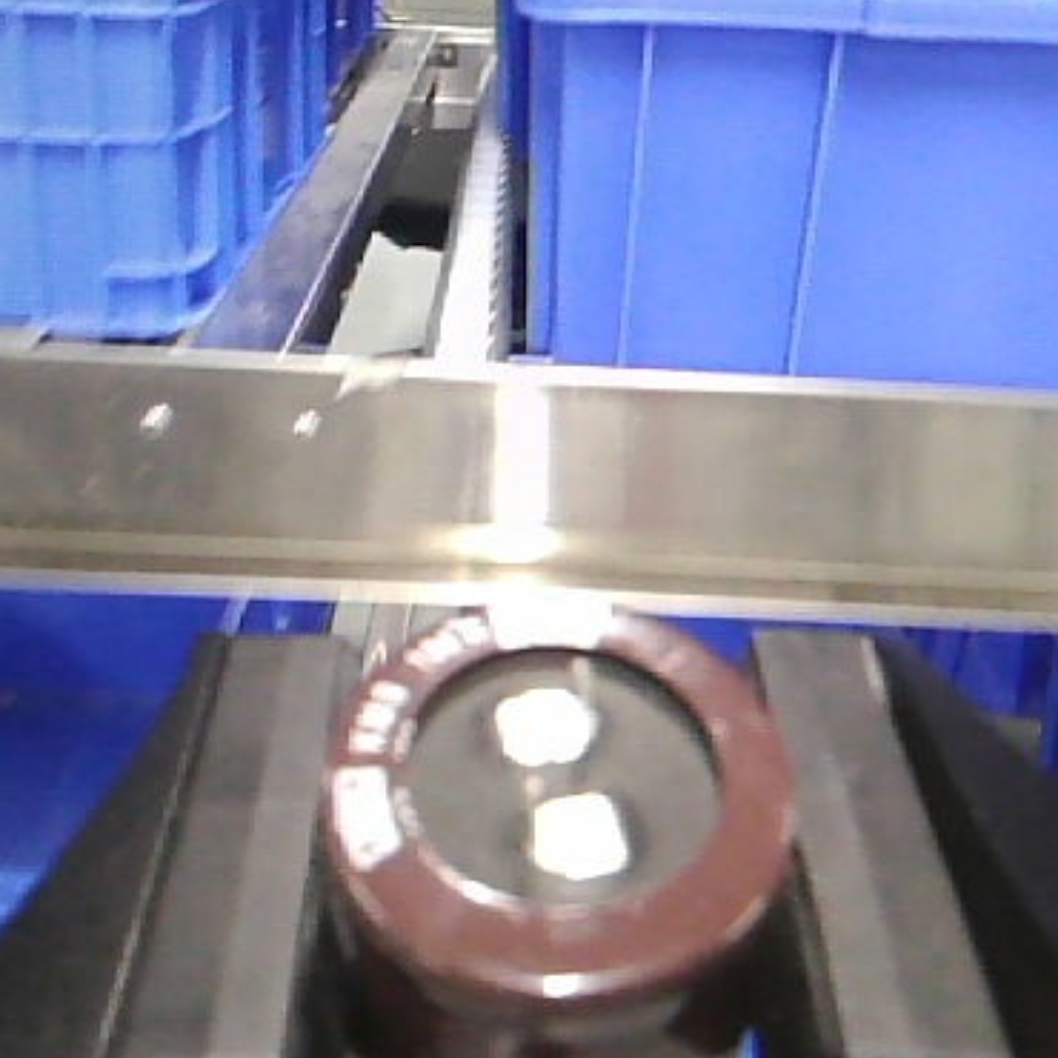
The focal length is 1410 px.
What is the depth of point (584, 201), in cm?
53.1
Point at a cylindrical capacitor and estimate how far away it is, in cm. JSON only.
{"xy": [559, 784], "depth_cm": 8.9}
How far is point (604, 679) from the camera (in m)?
0.097
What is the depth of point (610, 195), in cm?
53.2
